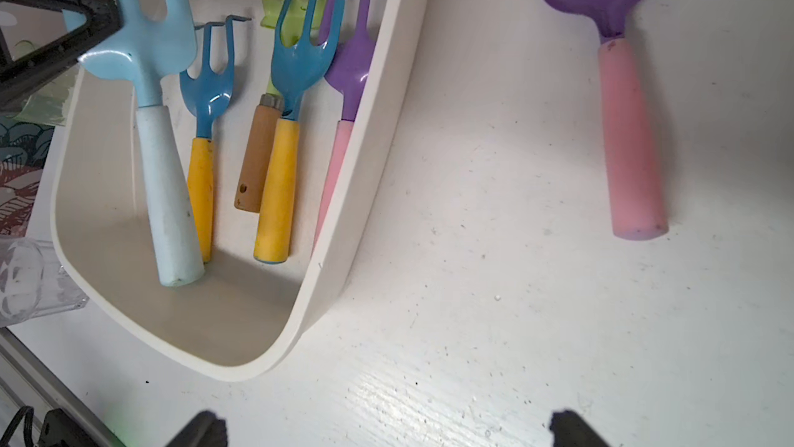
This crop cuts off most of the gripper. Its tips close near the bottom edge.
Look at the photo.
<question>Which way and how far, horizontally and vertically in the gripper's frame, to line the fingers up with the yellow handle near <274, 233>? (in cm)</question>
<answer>It's 7.8 cm to the left and 7.4 cm down.</answer>
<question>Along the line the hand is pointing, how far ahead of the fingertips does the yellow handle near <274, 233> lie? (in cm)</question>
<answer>Estimated 19.9 cm.</answer>
